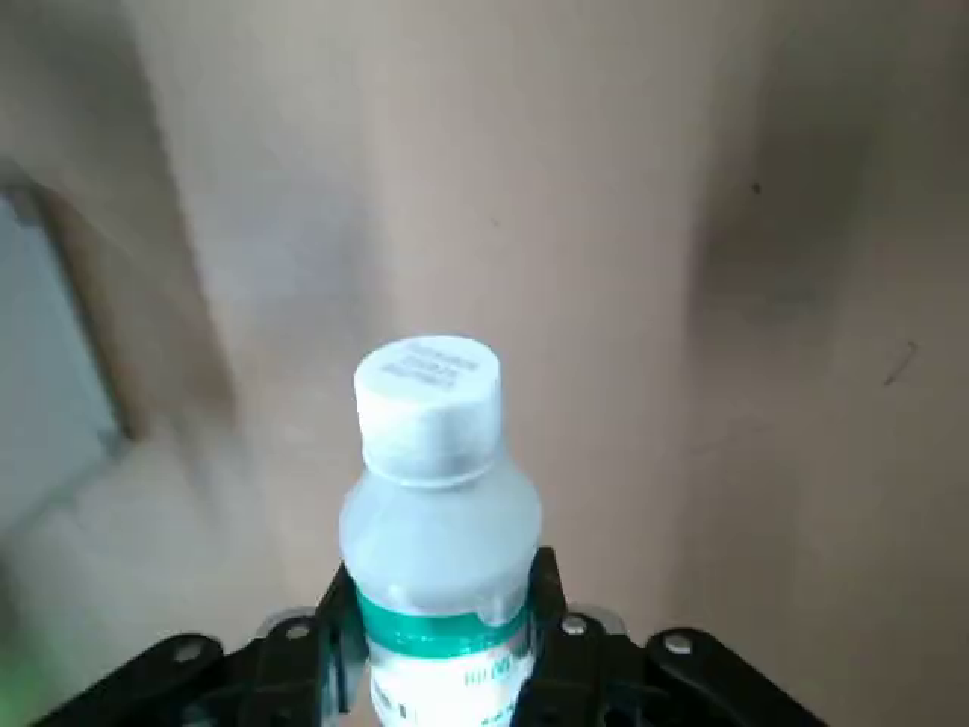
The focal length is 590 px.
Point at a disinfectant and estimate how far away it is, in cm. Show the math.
Pixel: (442, 515)
Edge pixels: (341, 531), (539, 531)
Span in pixels = 539 - 341 = 198 px
Actual span ≈ 4.0 cm
Depth = focal length * actual span / span in pixels = 590 * 4.0 / 198 = 11.9 cm
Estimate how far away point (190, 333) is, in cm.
29.7
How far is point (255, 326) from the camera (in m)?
0.29
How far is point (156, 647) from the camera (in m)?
0.10
